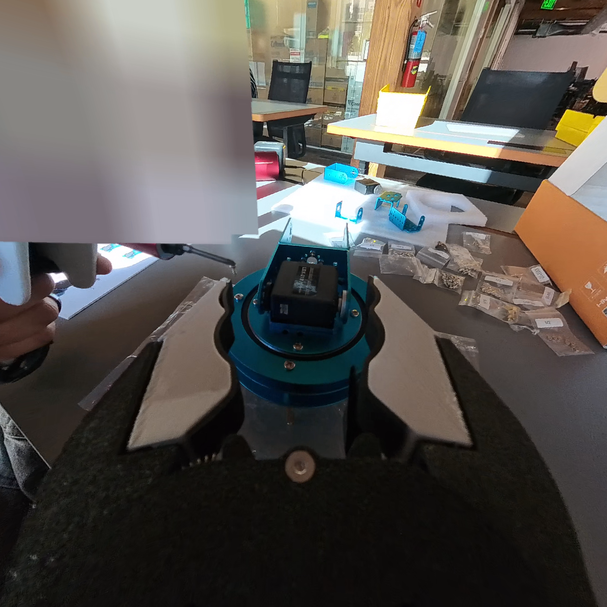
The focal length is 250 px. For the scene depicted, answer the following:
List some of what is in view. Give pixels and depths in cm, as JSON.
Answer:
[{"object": "black servo", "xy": [305, 295], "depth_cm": 14.6}]

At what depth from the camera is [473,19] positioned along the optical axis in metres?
4.037

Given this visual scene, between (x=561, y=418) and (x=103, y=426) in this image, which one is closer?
(x=103, y=426)

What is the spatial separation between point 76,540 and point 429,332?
0.103m

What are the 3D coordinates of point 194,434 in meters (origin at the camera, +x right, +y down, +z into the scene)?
(-0.026, 0.032, 0.062)

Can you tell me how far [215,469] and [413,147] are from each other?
4.492 ft

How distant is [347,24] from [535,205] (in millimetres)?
4354

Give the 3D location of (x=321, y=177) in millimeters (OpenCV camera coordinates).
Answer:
(45, -314, 635)

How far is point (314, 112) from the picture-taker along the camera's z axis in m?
1.759

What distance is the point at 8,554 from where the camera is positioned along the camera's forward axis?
22.4cm

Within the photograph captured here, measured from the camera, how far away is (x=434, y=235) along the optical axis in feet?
1.402

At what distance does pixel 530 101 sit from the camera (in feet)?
4.655

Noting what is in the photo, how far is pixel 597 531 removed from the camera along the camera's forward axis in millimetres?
156

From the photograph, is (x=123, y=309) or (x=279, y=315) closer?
(x=279, y=315)

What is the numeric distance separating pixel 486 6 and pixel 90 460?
7.084 m

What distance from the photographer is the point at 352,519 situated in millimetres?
44

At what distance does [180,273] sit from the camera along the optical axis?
331 millimetres

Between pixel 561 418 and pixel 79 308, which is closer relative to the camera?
pixel 561 418
